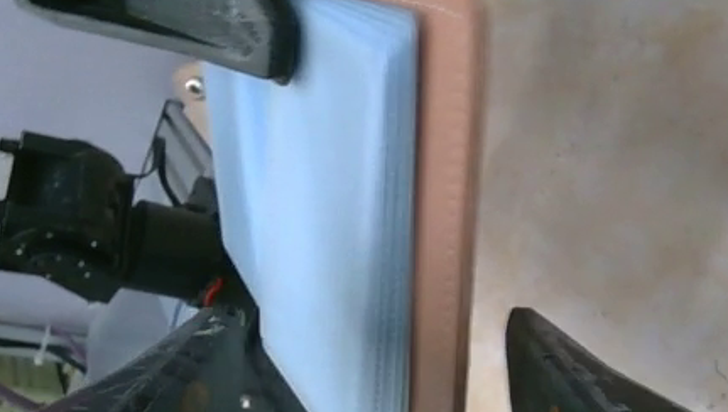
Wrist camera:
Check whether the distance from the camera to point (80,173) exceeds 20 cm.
Yes
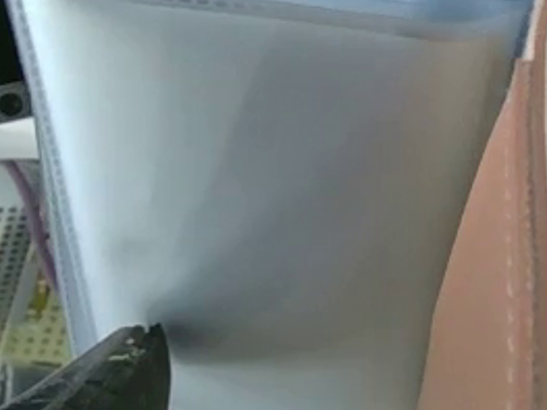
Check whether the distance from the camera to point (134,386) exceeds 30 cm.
No
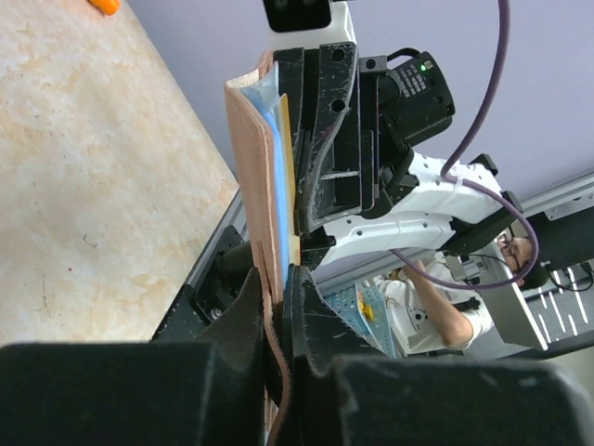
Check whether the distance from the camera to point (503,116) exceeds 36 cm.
Yes
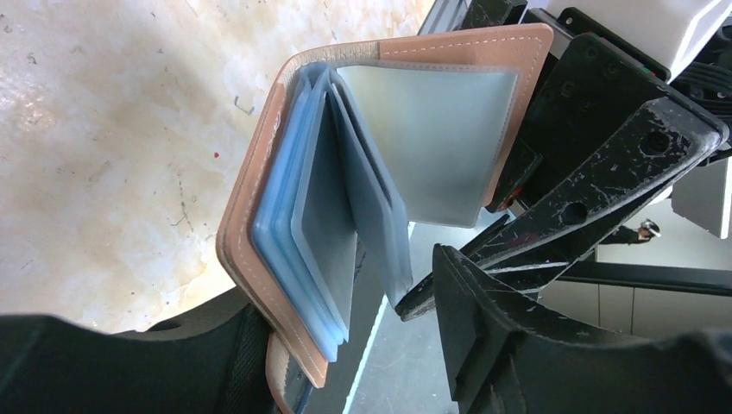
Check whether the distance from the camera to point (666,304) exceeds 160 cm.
Yes
